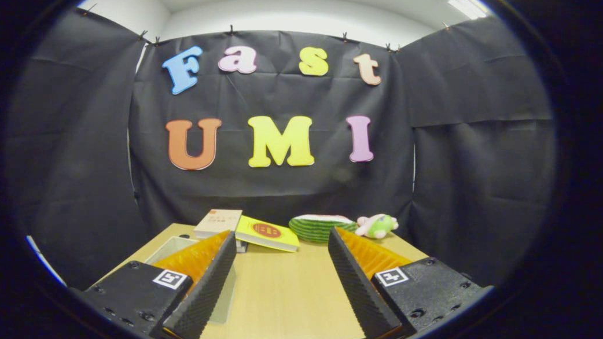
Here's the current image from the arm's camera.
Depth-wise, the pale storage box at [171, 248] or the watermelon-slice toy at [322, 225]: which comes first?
The pale storage box.
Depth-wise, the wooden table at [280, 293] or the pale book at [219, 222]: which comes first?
The wooden table.
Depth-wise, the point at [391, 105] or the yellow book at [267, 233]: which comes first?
The yellow book at [267, 233].
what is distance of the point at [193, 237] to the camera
71.0 cm.
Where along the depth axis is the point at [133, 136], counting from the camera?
77.0 cm.
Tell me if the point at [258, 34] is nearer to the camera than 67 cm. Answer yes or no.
No.
